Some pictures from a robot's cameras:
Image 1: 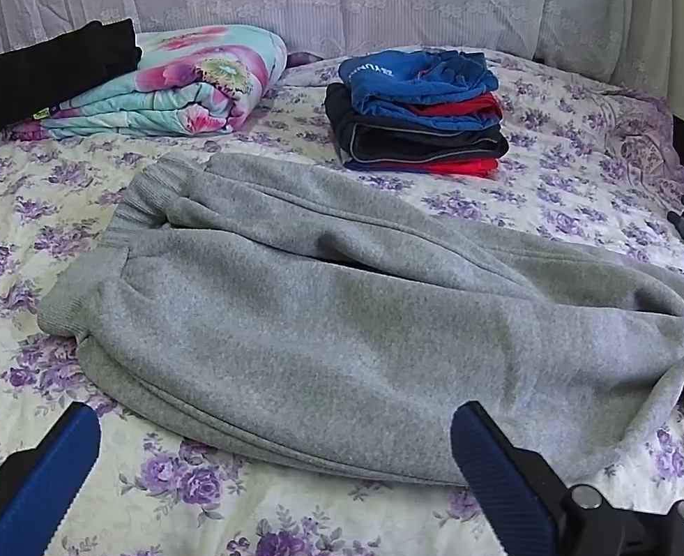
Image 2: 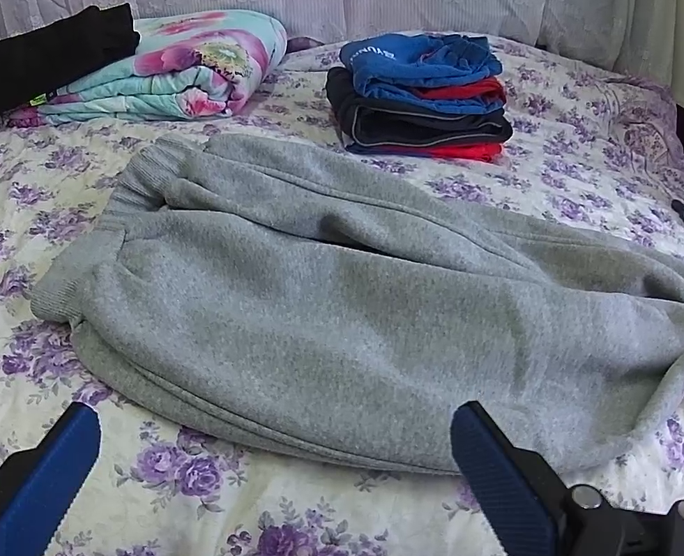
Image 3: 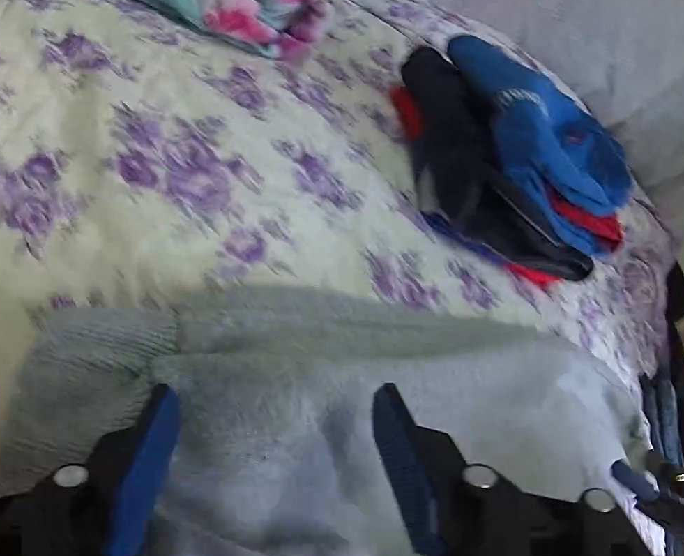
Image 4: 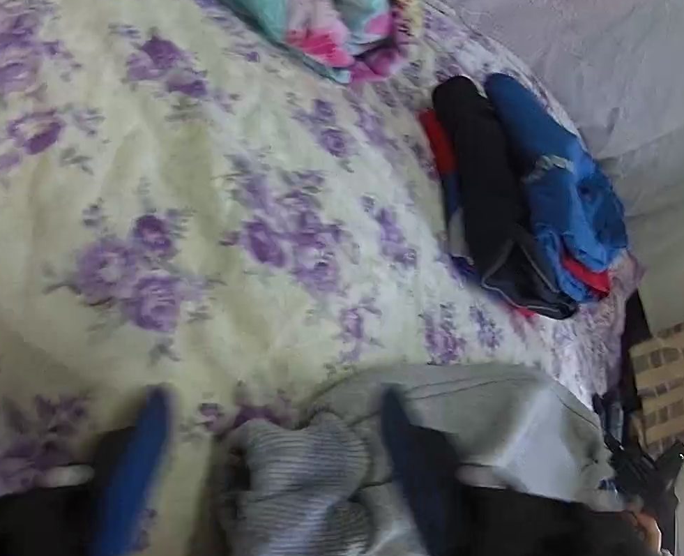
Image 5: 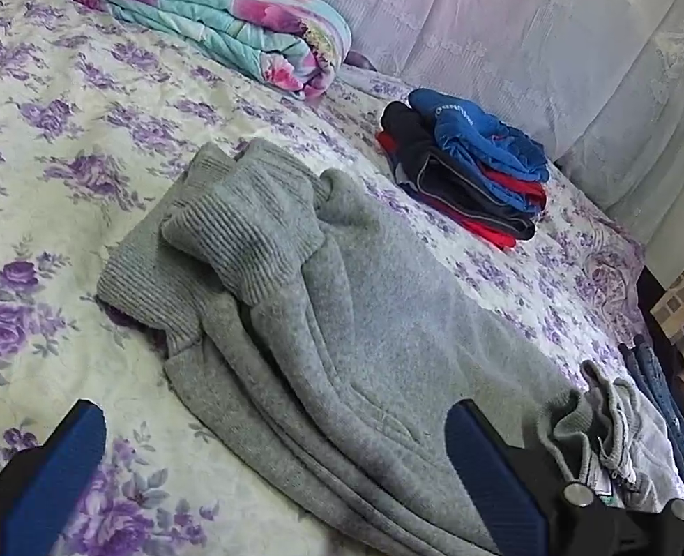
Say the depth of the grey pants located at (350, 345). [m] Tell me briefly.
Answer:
Somewhere near 0.176 m.
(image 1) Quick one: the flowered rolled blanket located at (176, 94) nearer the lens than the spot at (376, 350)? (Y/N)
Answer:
N
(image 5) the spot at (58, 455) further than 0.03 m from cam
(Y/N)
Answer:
Y
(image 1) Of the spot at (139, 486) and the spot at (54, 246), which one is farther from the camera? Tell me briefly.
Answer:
Farther: the spot at (54, 246)
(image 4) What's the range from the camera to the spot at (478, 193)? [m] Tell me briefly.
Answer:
The spot at (478, 193) sits about 0.369 m away.
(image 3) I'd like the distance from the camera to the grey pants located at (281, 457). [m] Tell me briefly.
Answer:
Around 0.147 m.
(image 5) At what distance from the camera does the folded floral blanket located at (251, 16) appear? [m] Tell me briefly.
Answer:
Maybe 0.488 m.
